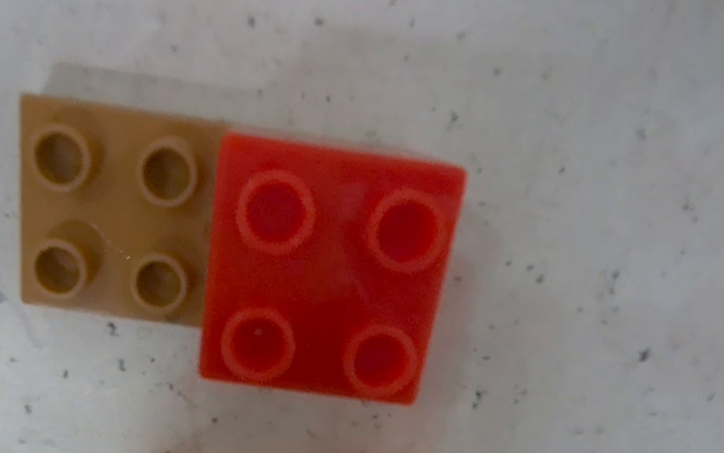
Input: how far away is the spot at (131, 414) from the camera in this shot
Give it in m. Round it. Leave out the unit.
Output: 0.11
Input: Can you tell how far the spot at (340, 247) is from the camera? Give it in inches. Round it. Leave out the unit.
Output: 3
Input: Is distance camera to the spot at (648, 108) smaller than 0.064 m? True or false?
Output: False.
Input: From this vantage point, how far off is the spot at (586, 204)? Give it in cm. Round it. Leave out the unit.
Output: 11
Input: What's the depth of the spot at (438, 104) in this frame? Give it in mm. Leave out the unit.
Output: 107
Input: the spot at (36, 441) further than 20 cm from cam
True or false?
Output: False.
